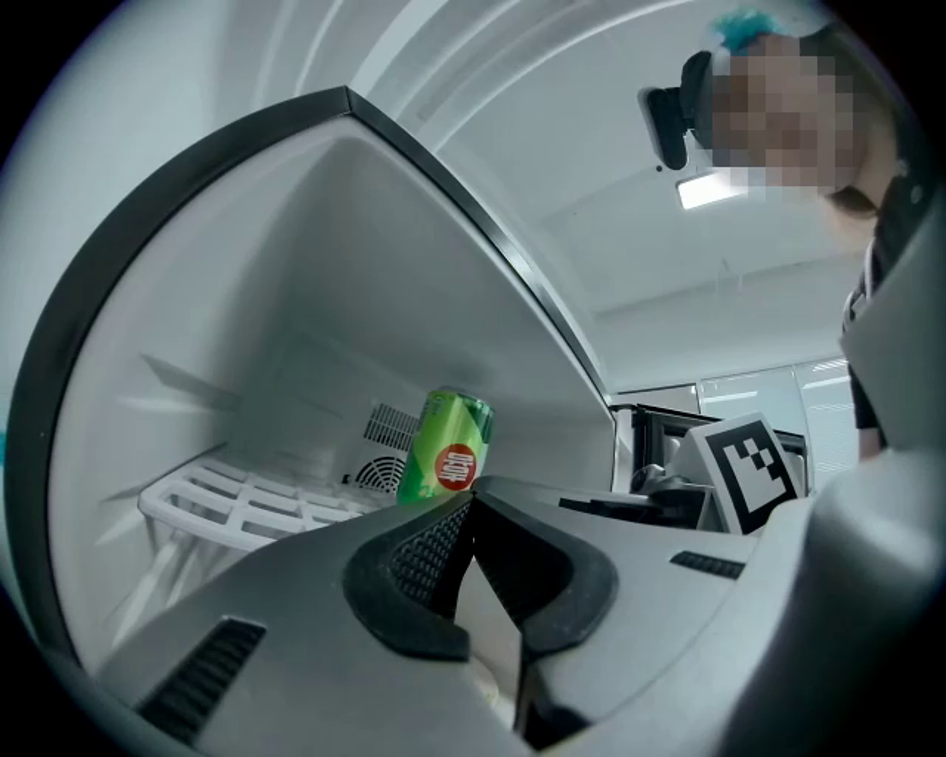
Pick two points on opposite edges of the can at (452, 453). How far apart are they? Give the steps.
True span ≈ 5.7 cm
Edges: (413, 442), (482, 463)
Span in pixels = √((482 - 413)² + (463 - 442)²) = 72 px
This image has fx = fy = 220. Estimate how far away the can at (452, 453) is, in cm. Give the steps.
Depth = focal length · true span / span in pixels = 220 · 5.7 / 72 = 17.4 cm
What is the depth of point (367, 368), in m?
0.255
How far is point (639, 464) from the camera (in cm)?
23.2
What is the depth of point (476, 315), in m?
0.148
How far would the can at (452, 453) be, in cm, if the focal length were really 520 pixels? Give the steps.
Depth = focal length · true span / span in pixels = 520 · 5.7 / 72 = 41.2 cm
